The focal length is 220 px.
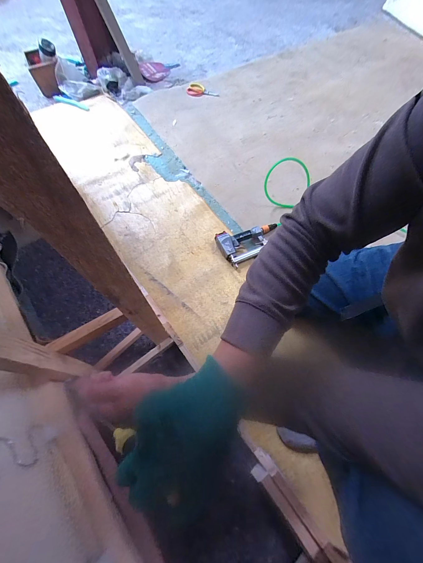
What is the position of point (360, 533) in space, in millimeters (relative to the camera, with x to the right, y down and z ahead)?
(132, 223, 195)

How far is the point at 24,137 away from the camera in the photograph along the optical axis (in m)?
0.13

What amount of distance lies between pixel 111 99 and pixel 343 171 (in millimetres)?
1446

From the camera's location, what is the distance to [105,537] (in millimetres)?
275

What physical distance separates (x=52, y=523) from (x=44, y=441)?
8.9cm

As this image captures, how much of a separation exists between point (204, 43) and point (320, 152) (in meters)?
1.07

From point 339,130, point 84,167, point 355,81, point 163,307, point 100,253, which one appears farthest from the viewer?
point 355,81

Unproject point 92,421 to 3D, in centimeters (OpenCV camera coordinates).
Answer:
(-18.6, 21.8, 34.4)

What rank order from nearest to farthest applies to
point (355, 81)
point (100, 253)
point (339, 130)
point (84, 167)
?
1. point (100, 253)
2. point (84, 167)
3. point (339, 130)
4. point (355, 81)

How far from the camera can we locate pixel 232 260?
2.564 feet

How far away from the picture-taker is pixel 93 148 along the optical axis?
1007 millimetres

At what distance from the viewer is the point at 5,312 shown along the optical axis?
1.296 ft

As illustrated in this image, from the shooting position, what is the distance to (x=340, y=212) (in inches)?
9.79

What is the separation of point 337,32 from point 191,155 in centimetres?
138.3

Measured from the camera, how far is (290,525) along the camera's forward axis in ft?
1.60

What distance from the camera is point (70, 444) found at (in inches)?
12.48

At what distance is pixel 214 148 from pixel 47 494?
3.843 feet

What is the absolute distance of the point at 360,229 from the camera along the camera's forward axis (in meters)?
0.25

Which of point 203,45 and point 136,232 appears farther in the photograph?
point 203,45

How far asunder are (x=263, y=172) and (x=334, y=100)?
0.64m

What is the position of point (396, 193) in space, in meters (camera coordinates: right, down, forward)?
(0.177, -0.085, 0.211)

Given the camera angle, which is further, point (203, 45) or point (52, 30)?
point (52, 30)
